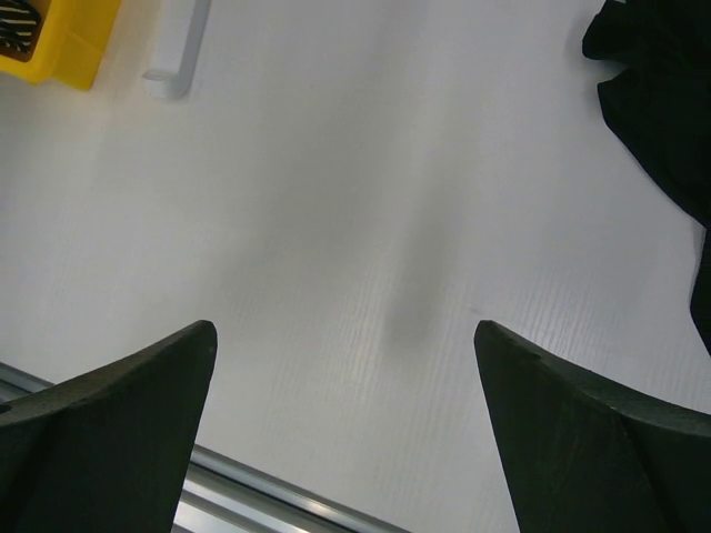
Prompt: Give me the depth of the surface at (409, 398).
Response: around 32.6 centimetres

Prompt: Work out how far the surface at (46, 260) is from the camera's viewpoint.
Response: around 40.3 centimetres

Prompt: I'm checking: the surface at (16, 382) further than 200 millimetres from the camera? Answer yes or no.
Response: yes

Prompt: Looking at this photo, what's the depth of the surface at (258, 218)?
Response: around 36.1 centimetres

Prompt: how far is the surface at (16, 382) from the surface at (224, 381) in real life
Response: around 21.5 centimetres

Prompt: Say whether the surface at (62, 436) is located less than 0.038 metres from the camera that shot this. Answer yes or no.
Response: no

